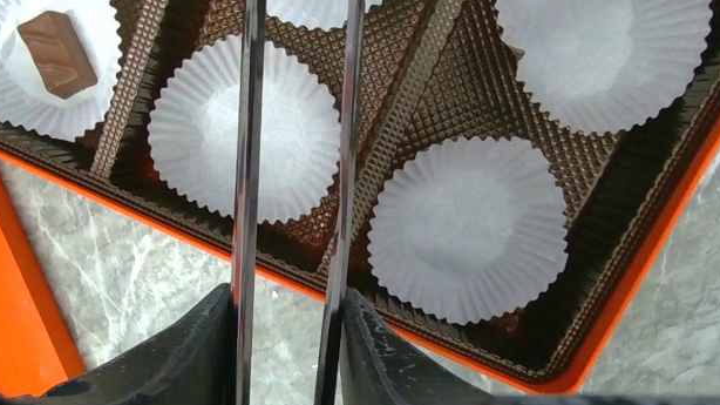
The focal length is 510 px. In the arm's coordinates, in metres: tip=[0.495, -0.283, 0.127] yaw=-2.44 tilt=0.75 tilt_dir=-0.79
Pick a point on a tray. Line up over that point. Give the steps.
Tray: pixel (416, 44)
Spot straight below the gripper: (309, 258)
Offset right in the picture ≈ 0.041 m
Offset up in the picture ≈ 0.084 m
Picture right, in the arm's axes = (cos(yaw), sin(yaw)) = (cos(-2.44), sin(-2.44)) = (-0.764, -0.645)
Picture up, in the arm's axes = (-sin(yaw), cos(yaw)) = (0.645, -0.764)
Move = offset right × picture right + offset up × picture up = 0.041 × (-0.764, -0.645) + 0.084 × (0.645, -0.764) = (0.023, -0.091) m
Target = tip + move = (0.495, -0.283) + (0.023, -0.091) = (0.518, -0.374) m
Length of the move = √(0.023² + (-0.091)²) = 0.094 m
Lined up before moving (within 0.02 m)? 0.094 ≥ 0.02, so no
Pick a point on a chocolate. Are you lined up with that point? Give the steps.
Chocolate: pixel (47, 34)
Spot straight below the gripper: (309, 258)
Offset right in the picture ≈ -0.123 m
Offset up in the picture ≈ 0.098 m
Picture right, in the arm's axes = (cos(yaw), sin(yaw)) = (cos(-2.44), sin(-2.44)) = (-0.764, -0.645)
Picture up, in the arm's axes = (-sin(yaw), cos(yaw)) = (0.645, -0.764)
Move = offset right × picture right + offset up × picture up = -0.123 × (-0.764, -0.645) + 0.098 × (0.645, -0.764) = (0.157, 0.004) m
Target = tip + move = (0.495, -0.283) + (0.157, 0.004) = (0.652, -0.279) m
Length of the move = √(0.157² + 0.004²) = 0.157 m
Lined up (within 0.02 m)? 0.157 ≥ 0.02, so no
